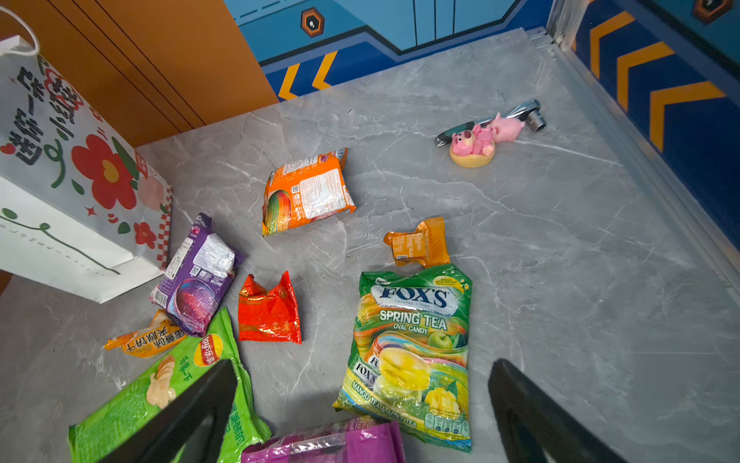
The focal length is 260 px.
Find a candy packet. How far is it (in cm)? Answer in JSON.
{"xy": [306, 193], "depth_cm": 38.2}
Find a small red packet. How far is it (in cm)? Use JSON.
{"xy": [268, 311], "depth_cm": 32.3}
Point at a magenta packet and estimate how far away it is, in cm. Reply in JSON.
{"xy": [188, 293], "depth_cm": 36.2}
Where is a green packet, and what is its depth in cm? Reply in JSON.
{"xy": [121, 417], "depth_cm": 31.9}
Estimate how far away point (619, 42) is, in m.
0.40
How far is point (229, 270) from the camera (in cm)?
37.6
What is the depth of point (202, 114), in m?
0.62
